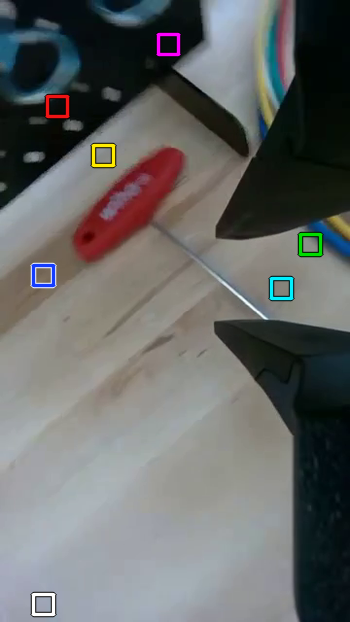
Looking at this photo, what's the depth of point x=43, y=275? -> 17 cm.
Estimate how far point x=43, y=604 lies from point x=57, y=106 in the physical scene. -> 22 cm.
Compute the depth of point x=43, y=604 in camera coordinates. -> 13 cm.
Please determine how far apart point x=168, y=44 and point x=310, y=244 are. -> 12 cm.
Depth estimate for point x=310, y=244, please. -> 15 cm.
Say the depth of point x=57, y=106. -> 14 cm.
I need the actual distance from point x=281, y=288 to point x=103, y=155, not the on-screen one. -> 13 cm.
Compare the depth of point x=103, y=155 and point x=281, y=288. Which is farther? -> Point x=103, y=155.
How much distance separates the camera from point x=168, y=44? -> 16 cm.
